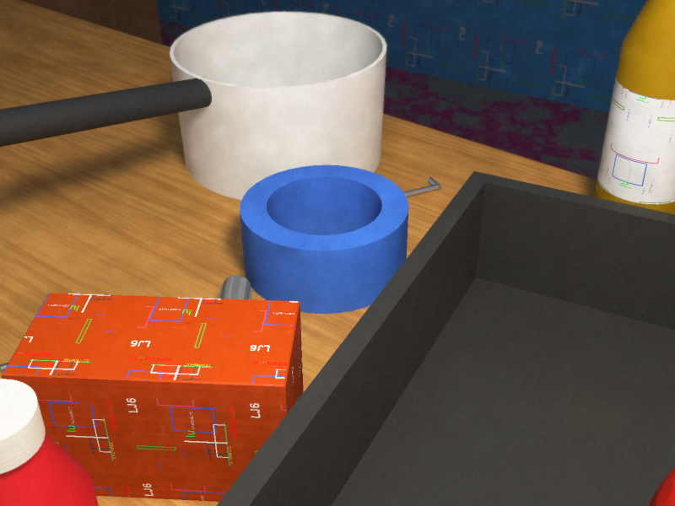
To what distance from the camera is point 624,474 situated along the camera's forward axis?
1.417 feet

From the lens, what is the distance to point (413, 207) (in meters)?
0.658

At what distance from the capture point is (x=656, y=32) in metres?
0.528

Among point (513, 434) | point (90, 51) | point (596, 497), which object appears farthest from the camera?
point (90, 51)

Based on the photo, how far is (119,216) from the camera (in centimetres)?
64.9

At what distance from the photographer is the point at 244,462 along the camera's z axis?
0.406 metres

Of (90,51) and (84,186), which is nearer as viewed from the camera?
(84,186)

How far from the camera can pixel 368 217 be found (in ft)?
1.969

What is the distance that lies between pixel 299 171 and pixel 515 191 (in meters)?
0.157

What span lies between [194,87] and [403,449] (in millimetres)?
308

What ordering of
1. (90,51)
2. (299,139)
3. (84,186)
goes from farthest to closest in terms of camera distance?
(90,51) > (84,186) > (299,139)

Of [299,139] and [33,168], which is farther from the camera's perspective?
[33,168]

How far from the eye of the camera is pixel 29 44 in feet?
3.147

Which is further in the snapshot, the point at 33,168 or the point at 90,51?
the point at 90,51

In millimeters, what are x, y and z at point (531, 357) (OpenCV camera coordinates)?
(114, 62, 506)

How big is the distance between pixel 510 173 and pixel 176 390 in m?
0.403

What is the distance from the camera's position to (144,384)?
382 mm

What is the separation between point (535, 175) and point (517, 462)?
0.317 metres

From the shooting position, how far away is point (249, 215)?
55.6 centimetres

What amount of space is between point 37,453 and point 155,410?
114 mm

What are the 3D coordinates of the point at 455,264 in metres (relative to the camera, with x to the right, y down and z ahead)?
(0.071, 0.007, 0.517)

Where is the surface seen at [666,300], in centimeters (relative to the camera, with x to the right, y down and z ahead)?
(19.8, 2.9, 52.0)

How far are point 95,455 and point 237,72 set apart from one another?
43.8cm
